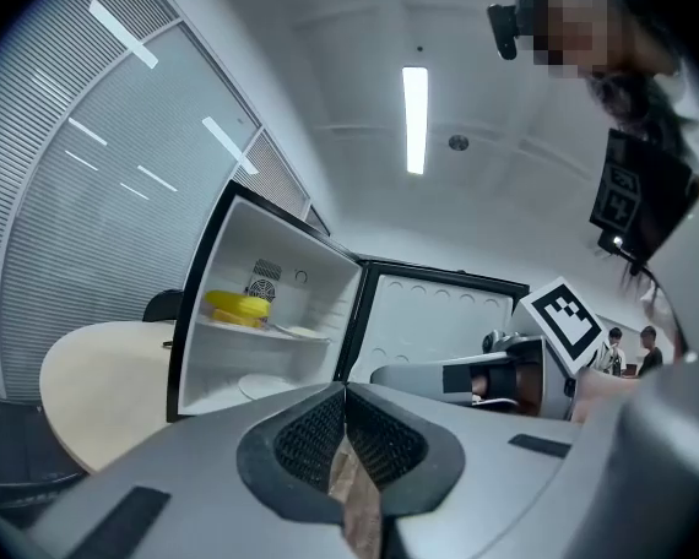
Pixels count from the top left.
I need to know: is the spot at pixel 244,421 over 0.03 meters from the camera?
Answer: Yes
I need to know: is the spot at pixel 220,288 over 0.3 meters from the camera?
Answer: Yes
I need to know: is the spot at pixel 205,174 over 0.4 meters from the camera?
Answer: Yes
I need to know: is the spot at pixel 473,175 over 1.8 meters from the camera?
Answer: Yes
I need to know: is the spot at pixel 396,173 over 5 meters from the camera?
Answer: No
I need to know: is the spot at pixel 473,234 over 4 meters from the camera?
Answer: No
